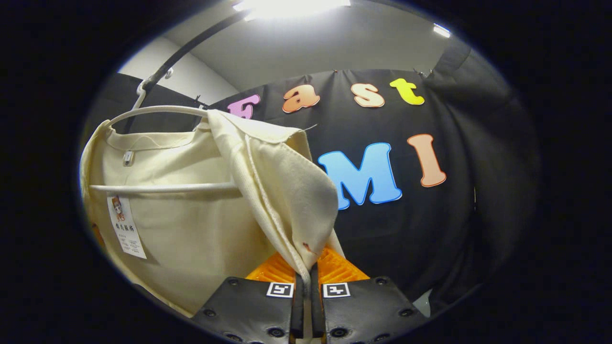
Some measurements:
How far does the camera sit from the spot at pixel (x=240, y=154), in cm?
About 9.4 cm

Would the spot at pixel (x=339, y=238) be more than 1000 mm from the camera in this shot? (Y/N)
N

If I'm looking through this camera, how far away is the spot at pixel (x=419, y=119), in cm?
About 61.2 cm

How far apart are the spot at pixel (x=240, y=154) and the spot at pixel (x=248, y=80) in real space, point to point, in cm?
About 269.1 cm

